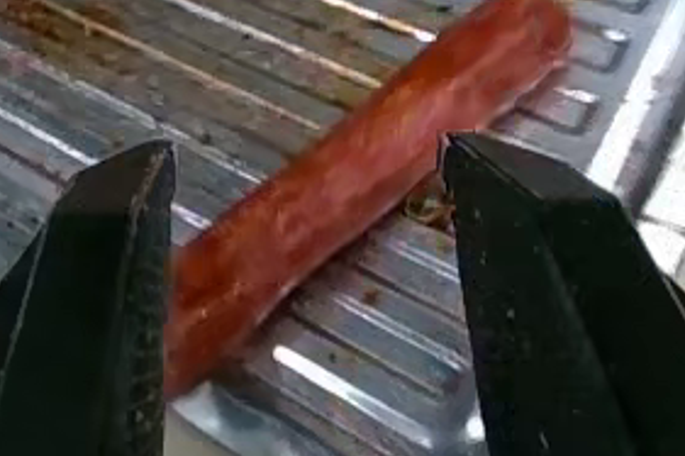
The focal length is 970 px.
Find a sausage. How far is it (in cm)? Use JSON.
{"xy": [354, 176], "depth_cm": 16.0}
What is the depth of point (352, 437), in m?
0.154
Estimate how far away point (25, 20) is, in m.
0.207
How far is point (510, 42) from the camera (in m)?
0.163
